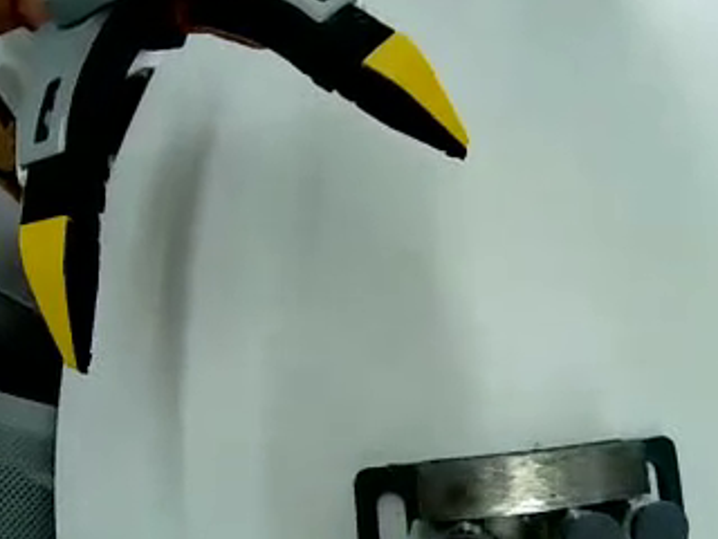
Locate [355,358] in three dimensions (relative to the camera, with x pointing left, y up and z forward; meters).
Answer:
(0.002, -0.039, 0.209)

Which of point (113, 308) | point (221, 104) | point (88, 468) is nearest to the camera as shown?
point (88, 468)

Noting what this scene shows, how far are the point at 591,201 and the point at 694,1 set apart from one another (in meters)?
0.283

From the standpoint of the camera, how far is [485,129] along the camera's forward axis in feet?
0.839

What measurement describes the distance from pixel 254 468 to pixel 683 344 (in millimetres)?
204

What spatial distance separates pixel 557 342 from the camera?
0.632 feet

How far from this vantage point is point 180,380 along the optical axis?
8.80 inches

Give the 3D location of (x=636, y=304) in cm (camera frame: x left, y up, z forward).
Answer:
(-12.7, -1.4, 19.3)

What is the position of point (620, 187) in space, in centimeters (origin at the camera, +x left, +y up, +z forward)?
(-13.6, 4.7, 22.2)

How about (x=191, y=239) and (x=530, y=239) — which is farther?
(x=191, y=239)

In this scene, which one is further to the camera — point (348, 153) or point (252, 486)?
point (348, 153)

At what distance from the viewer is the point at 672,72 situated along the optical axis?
0.257 meters

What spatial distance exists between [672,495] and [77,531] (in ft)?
0.975

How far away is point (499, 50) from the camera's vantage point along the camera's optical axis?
0.288 meters

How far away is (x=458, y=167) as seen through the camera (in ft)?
0.808

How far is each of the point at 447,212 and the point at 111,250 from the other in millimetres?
210

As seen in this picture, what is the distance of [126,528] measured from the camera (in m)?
0.195

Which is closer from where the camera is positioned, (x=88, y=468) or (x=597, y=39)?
(x=88, y=468)

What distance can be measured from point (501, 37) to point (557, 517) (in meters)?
0.299

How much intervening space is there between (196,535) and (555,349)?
18.6 cm

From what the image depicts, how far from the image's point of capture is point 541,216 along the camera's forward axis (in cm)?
22.3

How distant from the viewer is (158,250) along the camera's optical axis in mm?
266

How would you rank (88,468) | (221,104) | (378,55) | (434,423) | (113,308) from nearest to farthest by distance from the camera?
(378,55), (434,423), (88,468), (113,308), (221,104)
